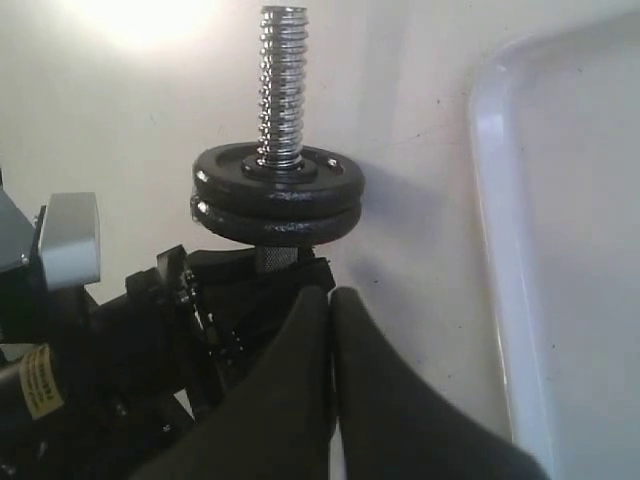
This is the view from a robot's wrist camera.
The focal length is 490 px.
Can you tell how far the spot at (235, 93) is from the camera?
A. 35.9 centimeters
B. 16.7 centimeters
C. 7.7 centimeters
A. 35.9 centimeters
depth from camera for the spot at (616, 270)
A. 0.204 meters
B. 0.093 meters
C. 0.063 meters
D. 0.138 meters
A. 0.204 meters
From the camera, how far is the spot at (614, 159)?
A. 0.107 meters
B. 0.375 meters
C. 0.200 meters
C. 0.200 meters
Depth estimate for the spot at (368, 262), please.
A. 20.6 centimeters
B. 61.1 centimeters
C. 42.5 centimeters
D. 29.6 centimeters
D. 29.6 centimeters
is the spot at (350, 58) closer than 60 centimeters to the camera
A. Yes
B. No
A. Yes
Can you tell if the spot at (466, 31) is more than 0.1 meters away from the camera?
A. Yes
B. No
A. Yes
